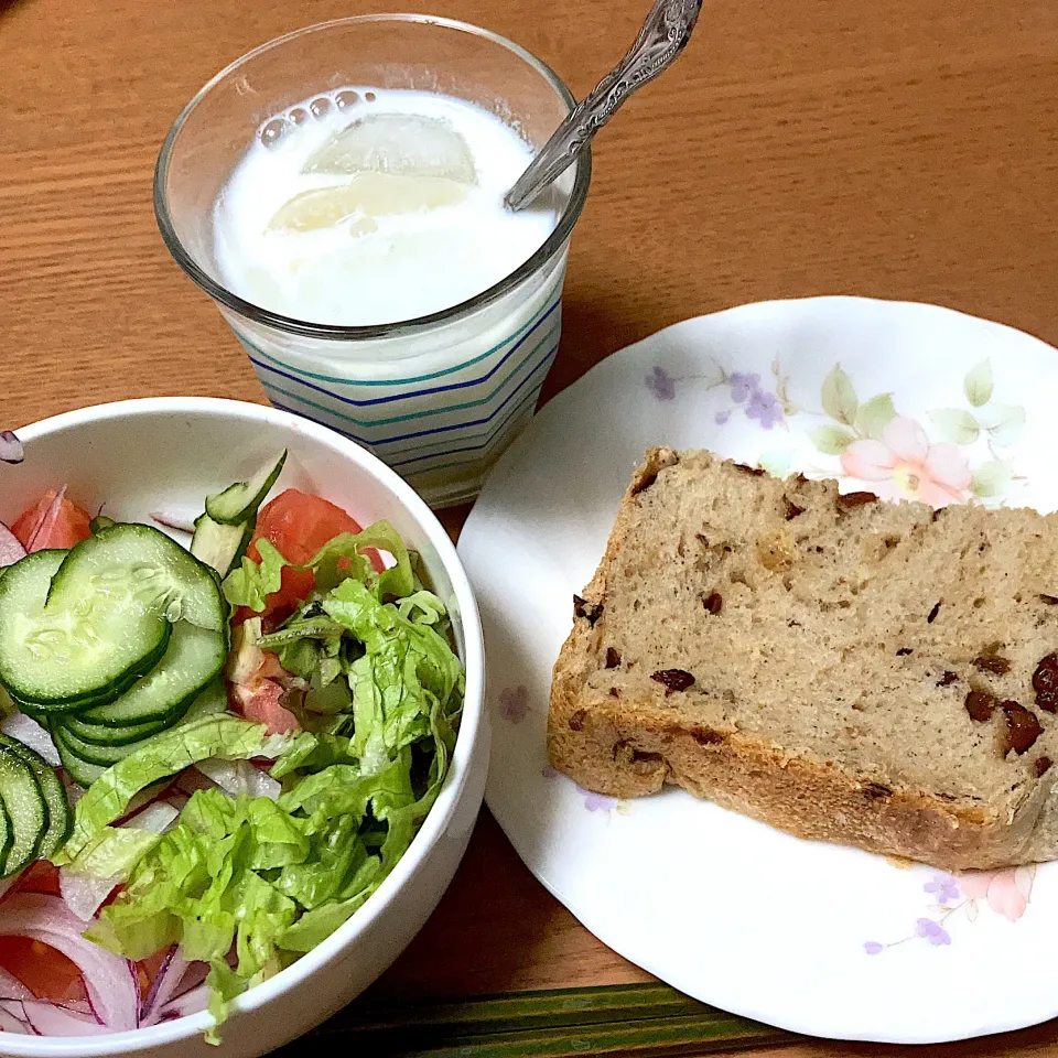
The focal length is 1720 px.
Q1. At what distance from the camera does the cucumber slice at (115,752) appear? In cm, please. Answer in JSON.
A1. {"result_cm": 33}

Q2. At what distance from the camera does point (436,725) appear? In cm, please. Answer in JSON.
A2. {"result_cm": 33}

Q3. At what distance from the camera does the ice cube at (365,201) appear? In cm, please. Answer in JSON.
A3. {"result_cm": 37}

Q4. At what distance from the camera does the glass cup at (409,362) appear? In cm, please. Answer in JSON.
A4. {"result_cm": 35}

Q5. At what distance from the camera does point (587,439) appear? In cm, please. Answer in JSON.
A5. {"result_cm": 40}

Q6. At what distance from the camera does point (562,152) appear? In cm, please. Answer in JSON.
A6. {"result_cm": 35}

